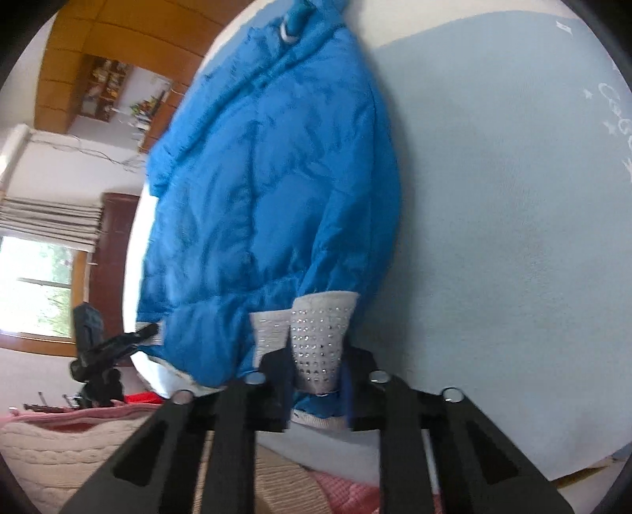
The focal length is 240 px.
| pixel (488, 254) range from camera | 0.092 meters |
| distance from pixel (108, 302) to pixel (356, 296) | 2.387 meters |
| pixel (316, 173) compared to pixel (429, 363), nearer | pixel (429, 363) |
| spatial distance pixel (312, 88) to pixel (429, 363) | 0.197 meters |
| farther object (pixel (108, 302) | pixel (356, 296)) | pixel (108, 302) |
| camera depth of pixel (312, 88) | 0.148 meters |
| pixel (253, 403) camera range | 0.068 meters |
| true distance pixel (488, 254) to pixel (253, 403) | 0.114 meters |
